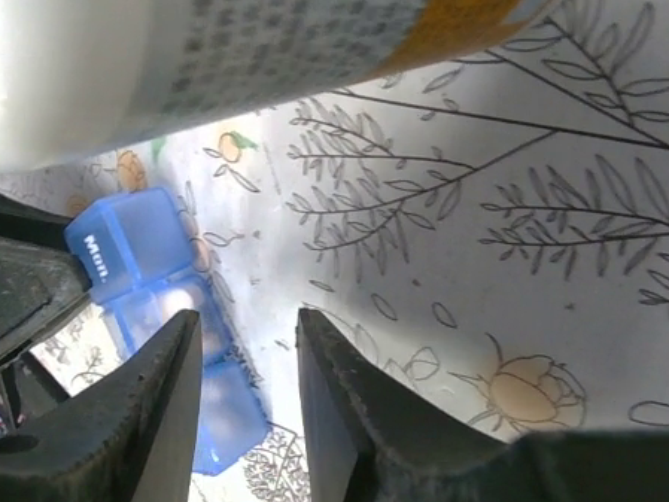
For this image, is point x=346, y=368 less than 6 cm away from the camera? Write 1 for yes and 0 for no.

0

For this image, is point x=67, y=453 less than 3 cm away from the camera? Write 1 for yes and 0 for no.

0

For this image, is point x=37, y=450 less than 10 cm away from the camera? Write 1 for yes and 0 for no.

1

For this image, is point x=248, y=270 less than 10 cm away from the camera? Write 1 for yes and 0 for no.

0

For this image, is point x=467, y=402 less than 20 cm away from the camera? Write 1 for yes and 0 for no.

1

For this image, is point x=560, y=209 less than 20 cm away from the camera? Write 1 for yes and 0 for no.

1

